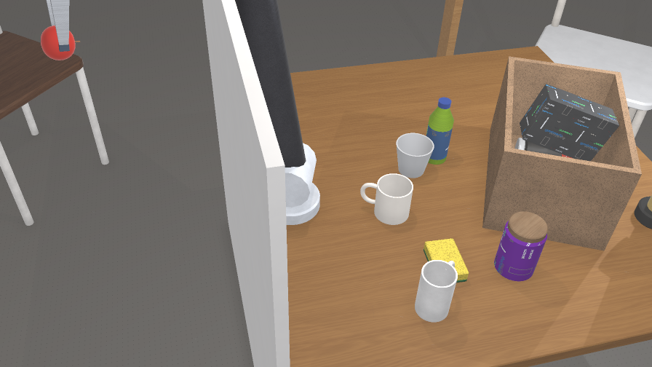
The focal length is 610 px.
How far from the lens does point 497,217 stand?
1337 mm

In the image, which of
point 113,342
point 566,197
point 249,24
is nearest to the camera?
point 249,24

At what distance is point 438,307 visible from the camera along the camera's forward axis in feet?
3.761

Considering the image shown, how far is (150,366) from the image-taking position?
5.775 feet

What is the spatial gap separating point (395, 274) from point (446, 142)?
391 mm

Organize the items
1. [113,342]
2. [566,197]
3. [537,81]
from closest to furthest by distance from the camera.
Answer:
[566,197] < [537,81] < [113,342]

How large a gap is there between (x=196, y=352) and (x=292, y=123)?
0.899 meters

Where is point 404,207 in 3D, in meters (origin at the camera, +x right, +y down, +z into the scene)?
(0.171, 0.053, 1.340)

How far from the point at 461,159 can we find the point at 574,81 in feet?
1.065

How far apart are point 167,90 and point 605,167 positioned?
208.8 cm

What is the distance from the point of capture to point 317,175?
148.4cm

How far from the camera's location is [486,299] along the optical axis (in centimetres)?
122.1

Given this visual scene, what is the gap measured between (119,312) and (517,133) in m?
1.289

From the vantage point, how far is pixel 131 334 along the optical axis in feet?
6.030

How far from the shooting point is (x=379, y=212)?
1364mm

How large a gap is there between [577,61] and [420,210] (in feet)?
3.777

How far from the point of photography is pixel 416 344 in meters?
1.139

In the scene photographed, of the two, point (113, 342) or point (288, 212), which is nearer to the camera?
point (288, 212)

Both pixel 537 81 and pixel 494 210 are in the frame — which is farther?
pixel 537 81

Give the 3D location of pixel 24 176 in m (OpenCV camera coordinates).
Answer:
(-1.153, -0.026, 2.347)

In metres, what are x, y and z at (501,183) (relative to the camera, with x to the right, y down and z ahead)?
(0.365, 0.001, 1.275)

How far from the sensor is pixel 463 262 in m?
1.255

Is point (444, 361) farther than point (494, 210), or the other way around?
point (494, 210)
